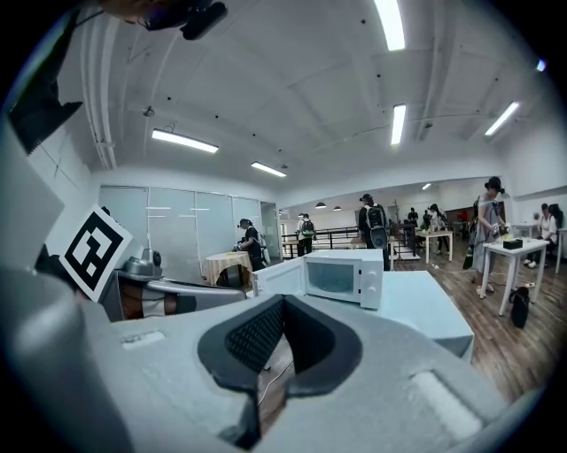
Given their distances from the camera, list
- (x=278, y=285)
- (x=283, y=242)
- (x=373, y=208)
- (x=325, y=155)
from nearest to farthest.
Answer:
(x=278, y=285) < (x=373, y=208) < (x=325, y=155) < (x=283, y=242)

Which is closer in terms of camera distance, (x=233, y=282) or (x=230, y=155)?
(x=233, y=282)

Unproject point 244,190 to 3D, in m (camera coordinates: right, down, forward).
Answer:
(-1.331, -1.185, 4.114)

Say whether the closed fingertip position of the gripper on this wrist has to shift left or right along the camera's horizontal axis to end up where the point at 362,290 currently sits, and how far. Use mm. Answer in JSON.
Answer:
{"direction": "right", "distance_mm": 369}

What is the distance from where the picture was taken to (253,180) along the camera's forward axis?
4440mm

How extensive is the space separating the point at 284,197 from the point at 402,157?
4090mm

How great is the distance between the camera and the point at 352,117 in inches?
92.99

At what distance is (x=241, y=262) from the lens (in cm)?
267.5

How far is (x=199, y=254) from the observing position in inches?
112.07

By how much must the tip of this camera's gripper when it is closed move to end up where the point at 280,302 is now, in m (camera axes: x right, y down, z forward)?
(0.003, 0.004, -0.013)

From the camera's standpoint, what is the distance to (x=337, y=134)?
3.019 m

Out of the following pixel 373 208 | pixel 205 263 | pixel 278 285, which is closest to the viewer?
pixel 278 285

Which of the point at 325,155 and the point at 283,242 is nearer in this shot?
the point at 325,155

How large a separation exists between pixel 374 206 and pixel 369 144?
236.3 cm

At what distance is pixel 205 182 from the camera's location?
10.362ft

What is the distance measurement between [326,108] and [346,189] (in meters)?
2.346

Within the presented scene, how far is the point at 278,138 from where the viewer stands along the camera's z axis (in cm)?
311.8

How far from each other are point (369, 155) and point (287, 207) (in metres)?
3.282

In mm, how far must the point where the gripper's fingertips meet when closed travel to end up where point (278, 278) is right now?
537

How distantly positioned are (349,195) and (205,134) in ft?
14.356

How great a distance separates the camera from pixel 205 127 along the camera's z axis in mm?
2300

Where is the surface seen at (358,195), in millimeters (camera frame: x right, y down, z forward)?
(2318, -1029, 3878)

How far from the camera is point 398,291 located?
24.13 inches

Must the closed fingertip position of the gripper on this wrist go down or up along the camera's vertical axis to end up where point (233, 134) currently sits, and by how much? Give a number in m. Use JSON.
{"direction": "up", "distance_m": 2.297}

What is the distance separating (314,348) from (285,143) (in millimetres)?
4056

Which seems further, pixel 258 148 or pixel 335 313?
pixel 258 148

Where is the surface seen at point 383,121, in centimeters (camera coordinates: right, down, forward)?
(238.2, -258.4, 230.2)
